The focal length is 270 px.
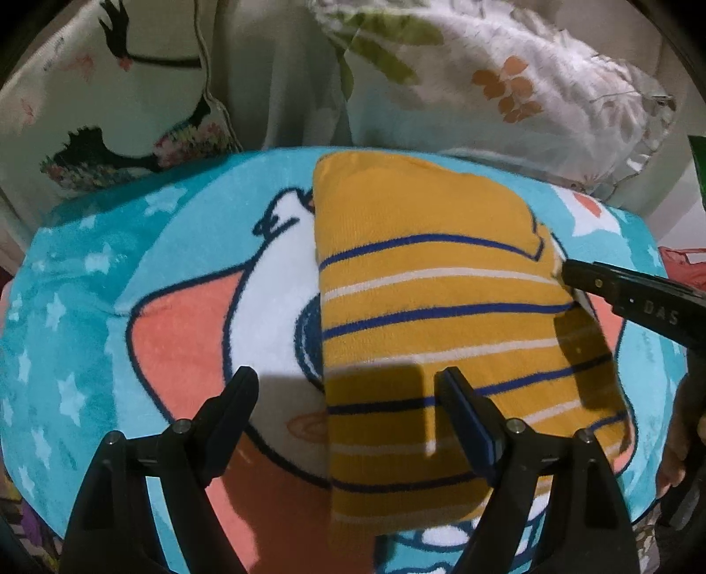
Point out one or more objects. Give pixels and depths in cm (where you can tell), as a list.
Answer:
- cream cushion (109,111)
- teal cartoon blanket (88,274)
- folded mustard-yellow garment (433,317): 11.9 cm

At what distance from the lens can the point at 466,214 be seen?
149 millimetres

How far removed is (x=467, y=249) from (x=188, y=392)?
203 mm

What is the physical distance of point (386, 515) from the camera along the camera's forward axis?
9.9cm

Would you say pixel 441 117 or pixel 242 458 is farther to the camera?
pixel 441 117

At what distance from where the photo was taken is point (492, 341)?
0.373 feet

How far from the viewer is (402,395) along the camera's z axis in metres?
0.11

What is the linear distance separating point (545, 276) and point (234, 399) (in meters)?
0.18

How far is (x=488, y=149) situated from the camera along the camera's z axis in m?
0.25

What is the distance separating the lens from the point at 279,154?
0.874ft

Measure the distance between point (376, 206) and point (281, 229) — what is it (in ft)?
0.32

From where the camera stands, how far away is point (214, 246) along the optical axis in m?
0.21

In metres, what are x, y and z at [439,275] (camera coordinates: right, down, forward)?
(0.044, -0.010, 0.126)

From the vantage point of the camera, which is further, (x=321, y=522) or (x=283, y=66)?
(x=283, y=66)

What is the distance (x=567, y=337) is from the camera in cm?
11.6

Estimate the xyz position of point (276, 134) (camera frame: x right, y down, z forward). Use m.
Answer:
(-0.096, -0.213, 0.305)

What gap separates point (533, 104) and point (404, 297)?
10.06 inches

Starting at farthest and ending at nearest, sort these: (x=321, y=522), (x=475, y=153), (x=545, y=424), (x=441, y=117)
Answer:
(x=475, y=153) → (x=441, y=117) → (x=321, y=522) → (x=545, y=424)
